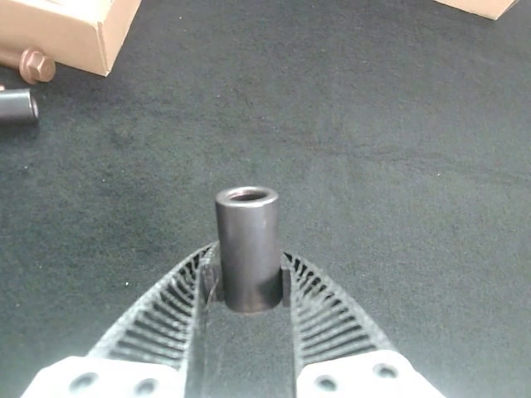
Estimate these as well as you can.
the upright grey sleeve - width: 18 millimetres
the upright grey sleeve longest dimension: 39 millimetres
